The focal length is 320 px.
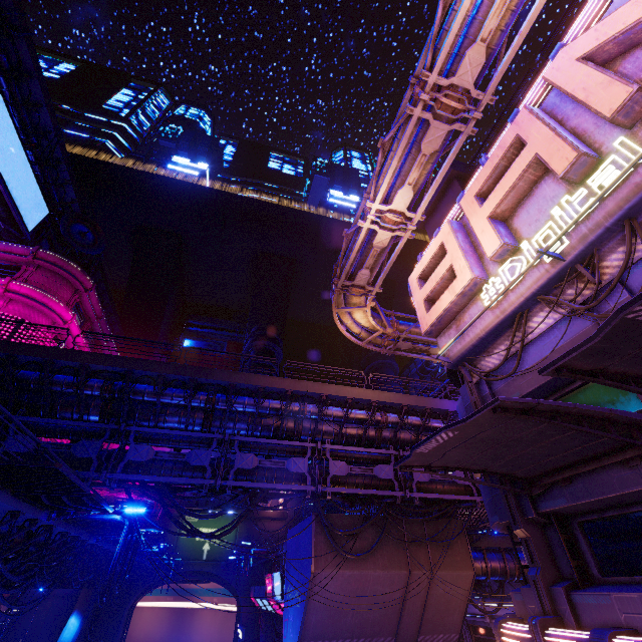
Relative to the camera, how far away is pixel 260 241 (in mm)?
69750

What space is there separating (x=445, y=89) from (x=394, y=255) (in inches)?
284

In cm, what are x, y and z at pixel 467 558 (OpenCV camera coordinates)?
(898, 1449, 1961)

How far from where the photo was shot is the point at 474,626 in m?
31.9

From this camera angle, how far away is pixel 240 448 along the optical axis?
17.1m

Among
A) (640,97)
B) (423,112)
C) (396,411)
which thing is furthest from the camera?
(396,411)

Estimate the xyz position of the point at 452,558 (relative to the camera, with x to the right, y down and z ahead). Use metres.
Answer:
(7.97, 14.33, 19.39)

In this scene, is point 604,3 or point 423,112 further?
point 423,112

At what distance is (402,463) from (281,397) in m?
11.1

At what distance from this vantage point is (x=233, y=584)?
40.3 metres

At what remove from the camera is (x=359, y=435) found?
19234mm

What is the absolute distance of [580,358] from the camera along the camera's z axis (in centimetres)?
446

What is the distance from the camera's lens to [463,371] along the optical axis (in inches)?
474

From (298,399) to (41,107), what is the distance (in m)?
38.4

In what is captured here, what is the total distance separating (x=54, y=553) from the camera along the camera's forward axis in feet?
47.5

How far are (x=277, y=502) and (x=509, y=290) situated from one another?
168 feet

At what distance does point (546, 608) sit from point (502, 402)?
6.68 metres

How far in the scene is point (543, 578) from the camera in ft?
27.0

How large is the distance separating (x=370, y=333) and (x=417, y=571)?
47.7 feet

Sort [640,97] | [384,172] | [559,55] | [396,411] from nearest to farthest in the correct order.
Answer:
[640,97], [559,55], [384,172], [396,411]

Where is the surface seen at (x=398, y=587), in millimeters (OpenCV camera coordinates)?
(4427, 15168, 18281)

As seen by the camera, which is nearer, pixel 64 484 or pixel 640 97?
pixel 640 97

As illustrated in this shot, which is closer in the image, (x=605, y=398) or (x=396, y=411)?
(x=605, y=398)
